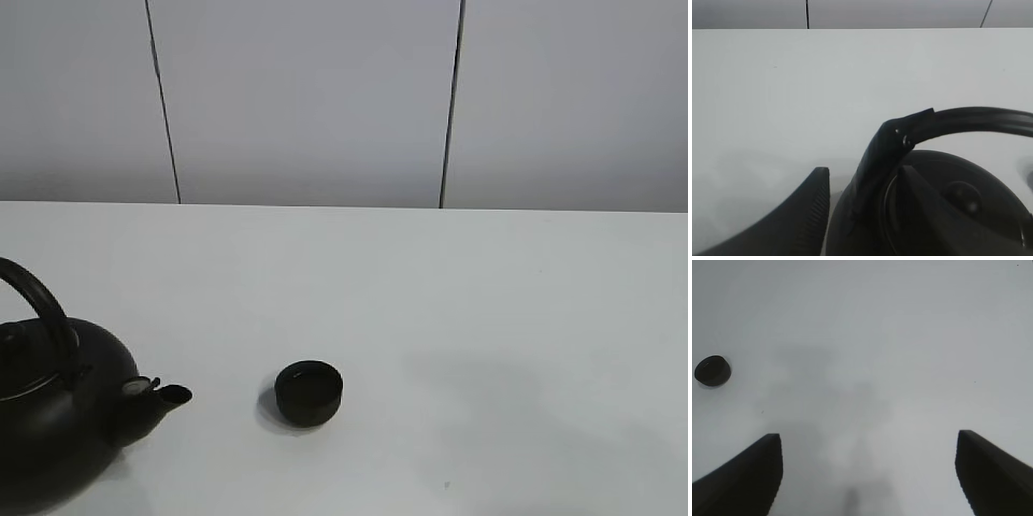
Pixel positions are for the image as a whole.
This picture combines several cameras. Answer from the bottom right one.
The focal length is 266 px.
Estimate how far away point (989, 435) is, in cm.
34.3
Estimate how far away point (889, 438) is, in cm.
34.6
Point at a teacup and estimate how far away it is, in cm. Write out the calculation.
Position in the image: (712, 370)
Endpoints: (702, 360), (724, 383)
Apparent size = √((724 - 702)² + (383 - 360)²) = 32 px
True size ≈ 4.6 cm
Depth = focal length · true size / apparent size = 266 · 4.6 / 32 = 38.2 cm
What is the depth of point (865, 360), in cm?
40.9
